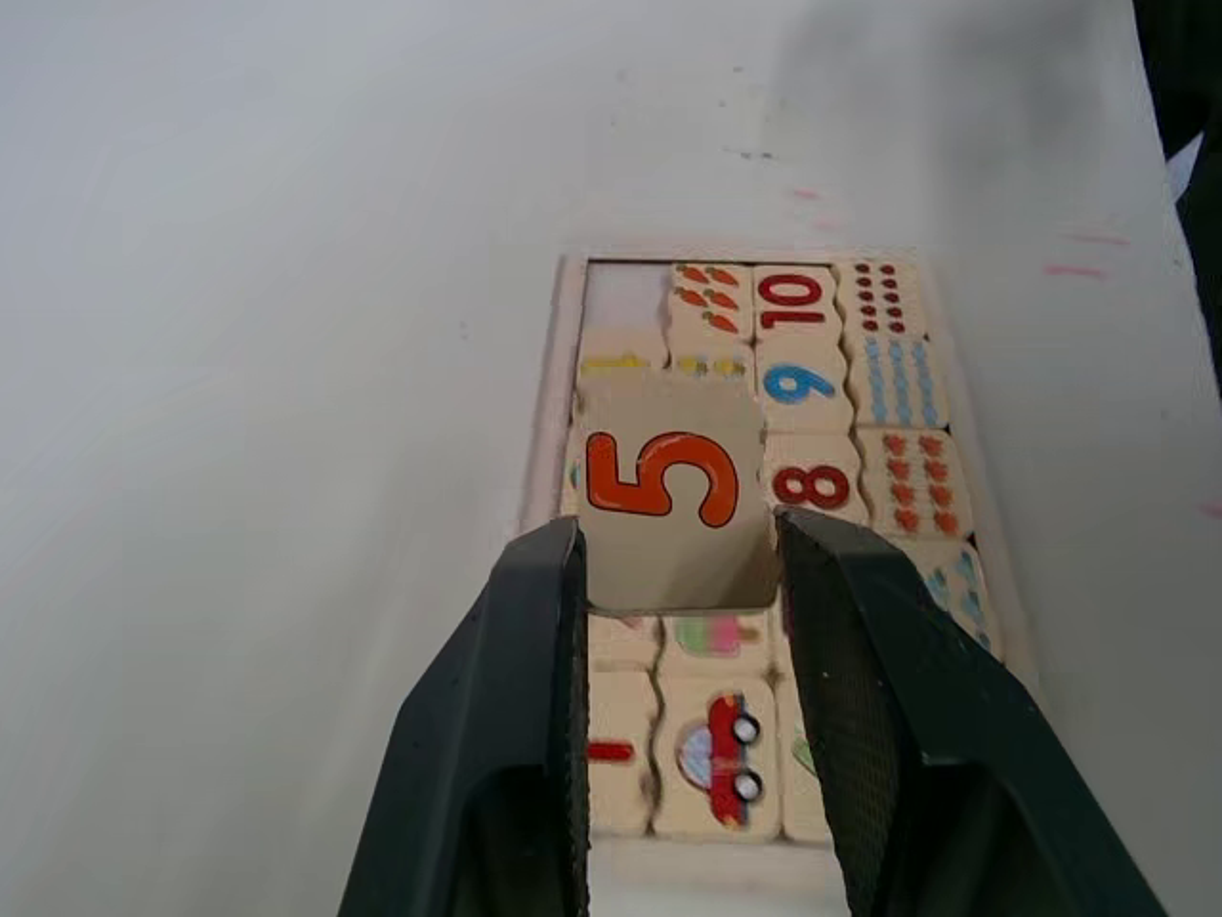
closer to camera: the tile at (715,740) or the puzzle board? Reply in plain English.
The tile is the nearer one.
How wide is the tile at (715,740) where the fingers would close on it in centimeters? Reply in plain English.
I'd estimate 2.7 cm.
